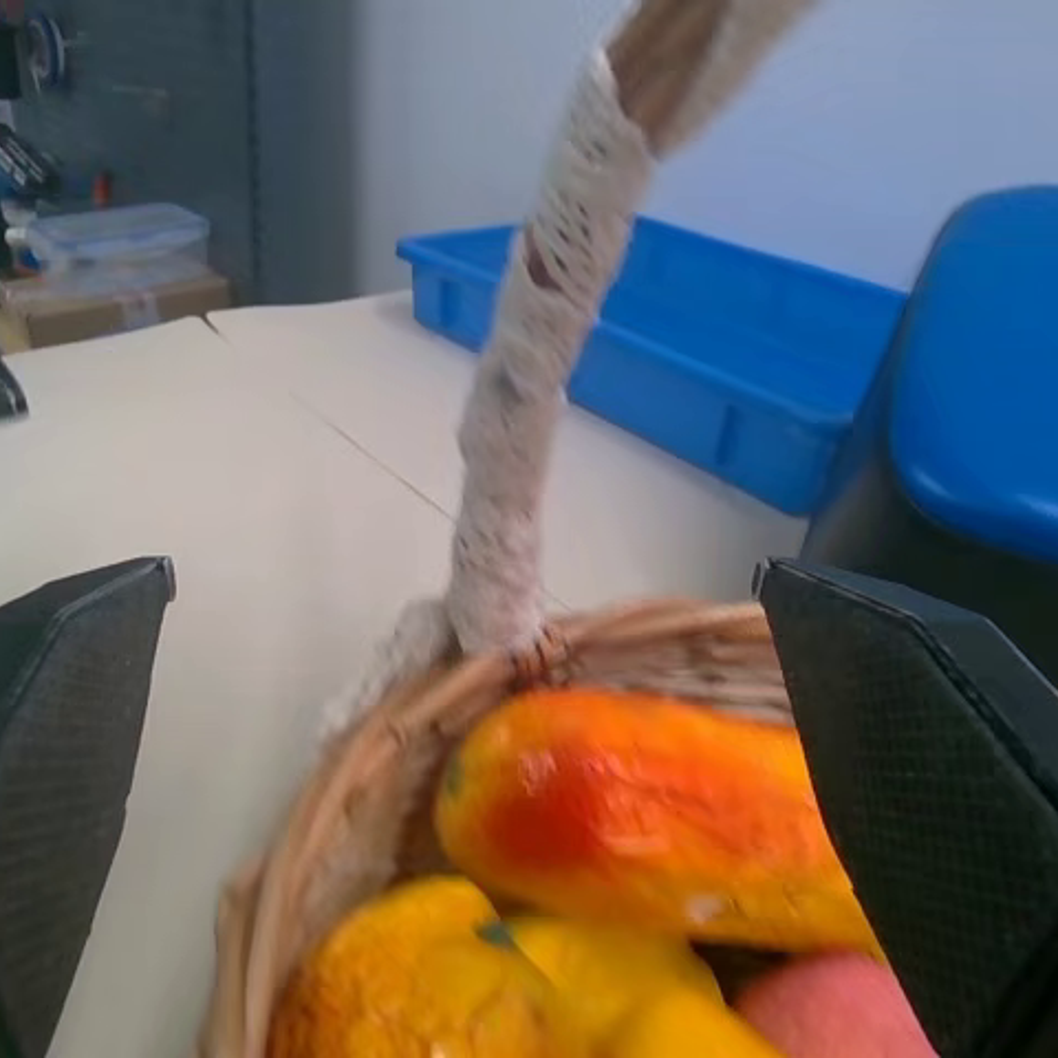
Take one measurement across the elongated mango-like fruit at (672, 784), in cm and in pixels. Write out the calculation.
True size ≈ 4.8 cm
Endpoints: (648, 928), (687, 704)
Size in the image = √((687 − 648)² + (928 − 704)²) = 227 px
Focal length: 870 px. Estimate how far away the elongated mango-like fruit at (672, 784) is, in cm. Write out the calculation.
Depth = focal length × true size ÷ size in the image = 870 × 4.8 ÷ 227 = 18.4 cm
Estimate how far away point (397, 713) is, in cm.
18.0
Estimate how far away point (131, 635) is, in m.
0.09
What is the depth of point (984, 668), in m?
0.07
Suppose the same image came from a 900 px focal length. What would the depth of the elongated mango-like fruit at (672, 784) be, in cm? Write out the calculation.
Depth = focal length × true size ÷ size in the image = 900 × 4.8 ÷ 227 = 19.0 cm
